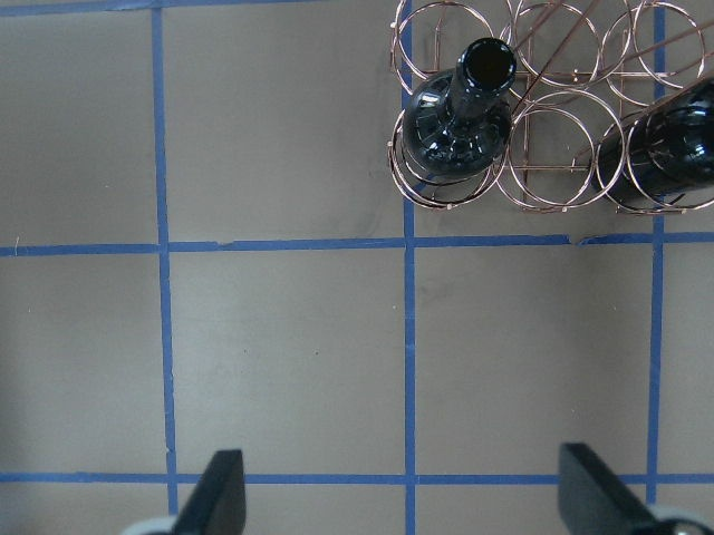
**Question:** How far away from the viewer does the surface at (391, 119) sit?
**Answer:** 496 millimeters.

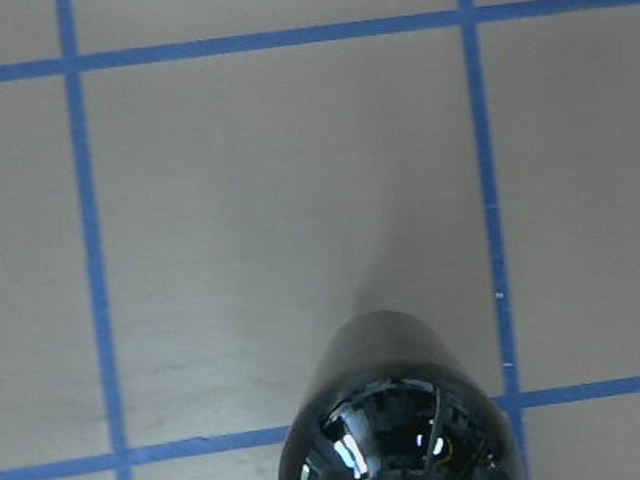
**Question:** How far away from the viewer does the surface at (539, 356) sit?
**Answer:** 436 millimeters.

